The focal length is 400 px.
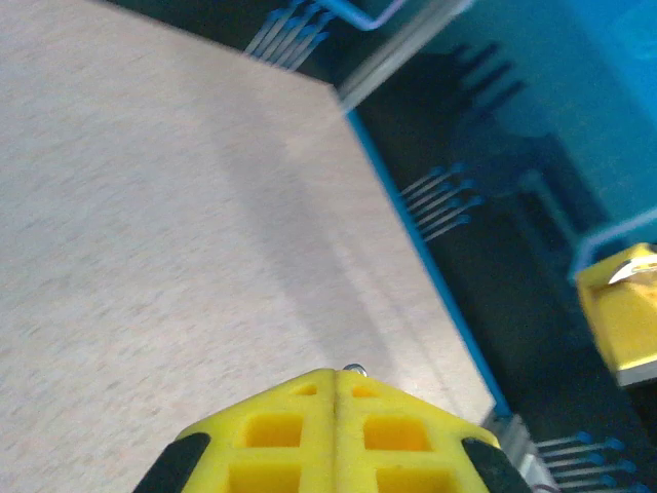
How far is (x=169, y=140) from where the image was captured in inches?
18.09

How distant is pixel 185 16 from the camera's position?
55.6 cm

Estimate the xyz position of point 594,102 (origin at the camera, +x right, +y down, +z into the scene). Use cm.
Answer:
(42.0, -22.6, 62.3)

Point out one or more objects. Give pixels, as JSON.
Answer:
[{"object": "keyring", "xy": [354, 368]}]

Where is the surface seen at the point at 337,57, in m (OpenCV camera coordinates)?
(0.017, -0.369, 0.778)

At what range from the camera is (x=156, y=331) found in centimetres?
34.5

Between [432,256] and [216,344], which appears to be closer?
[216,344]

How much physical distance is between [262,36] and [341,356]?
51.9 cm

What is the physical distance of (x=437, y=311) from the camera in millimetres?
711

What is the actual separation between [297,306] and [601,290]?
346 millimetres

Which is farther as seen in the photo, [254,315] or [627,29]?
[627,29]

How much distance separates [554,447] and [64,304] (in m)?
0.784

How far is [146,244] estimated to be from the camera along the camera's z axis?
376 mm

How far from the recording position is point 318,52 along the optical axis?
2.436ft

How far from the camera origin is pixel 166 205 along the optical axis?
0.414 m

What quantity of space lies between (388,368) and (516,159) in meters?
0.435

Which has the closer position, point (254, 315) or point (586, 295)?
point (586, 295)

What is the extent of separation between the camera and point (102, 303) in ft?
1.063
